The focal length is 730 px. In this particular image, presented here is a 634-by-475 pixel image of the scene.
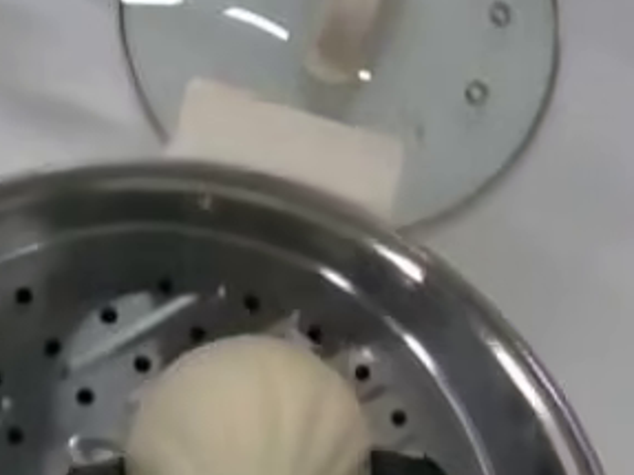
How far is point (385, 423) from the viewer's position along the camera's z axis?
0.28 meters

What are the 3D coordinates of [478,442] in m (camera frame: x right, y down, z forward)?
(0.059, 0.076, 0.274)

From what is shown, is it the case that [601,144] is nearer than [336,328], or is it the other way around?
[336,328]

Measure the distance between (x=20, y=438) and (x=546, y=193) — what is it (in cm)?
35.8

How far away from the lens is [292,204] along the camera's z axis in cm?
22.6

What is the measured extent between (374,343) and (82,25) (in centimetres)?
29.3

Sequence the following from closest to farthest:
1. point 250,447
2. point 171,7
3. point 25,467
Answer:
point 250,447 < point 25,467 < point 171,7

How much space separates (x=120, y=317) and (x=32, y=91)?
8.74 inches

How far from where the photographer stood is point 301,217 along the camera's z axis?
23.0 centimetres

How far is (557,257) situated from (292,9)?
0.23 meters

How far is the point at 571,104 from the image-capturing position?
1.649 ft

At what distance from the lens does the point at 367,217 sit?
231mm

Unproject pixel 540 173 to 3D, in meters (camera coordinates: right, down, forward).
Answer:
(0.139, -0.039, 0.490)

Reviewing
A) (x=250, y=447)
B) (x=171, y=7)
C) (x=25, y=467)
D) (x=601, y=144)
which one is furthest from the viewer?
(x=601, y=144)

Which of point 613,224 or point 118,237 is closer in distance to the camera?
point 118,237

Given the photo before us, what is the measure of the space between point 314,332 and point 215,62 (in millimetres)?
229

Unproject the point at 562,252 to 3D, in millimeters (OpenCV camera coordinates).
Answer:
(153, 11, 484)

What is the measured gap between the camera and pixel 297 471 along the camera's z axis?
0.22 metres

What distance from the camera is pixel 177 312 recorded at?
0.918 ft

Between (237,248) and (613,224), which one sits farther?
(613,224)

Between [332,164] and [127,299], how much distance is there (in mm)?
95

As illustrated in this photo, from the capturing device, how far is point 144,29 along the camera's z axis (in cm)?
45.2

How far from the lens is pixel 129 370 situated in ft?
0.89
